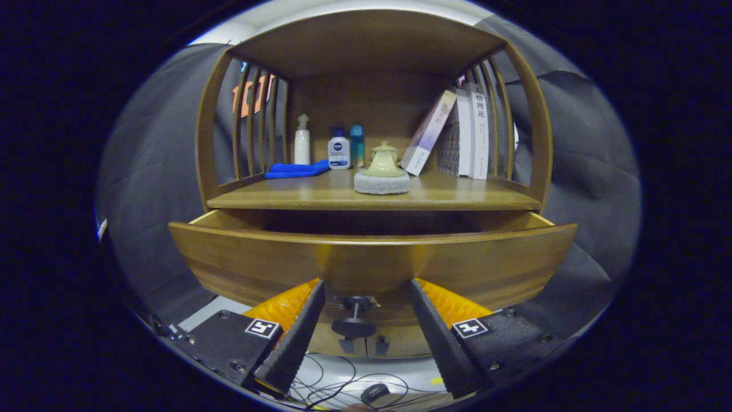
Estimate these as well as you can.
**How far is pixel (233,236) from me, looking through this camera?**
I'd estimate 131 mm.

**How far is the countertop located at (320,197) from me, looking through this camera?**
I'd estimate 218 mm.

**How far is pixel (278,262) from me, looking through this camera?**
I'd estimate 137 mm.

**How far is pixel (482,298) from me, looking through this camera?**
I'd estimate 147 mm.

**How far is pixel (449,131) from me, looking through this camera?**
I'd estimate 392 mm.

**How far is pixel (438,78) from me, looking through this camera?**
I'd estimate 407 mm.

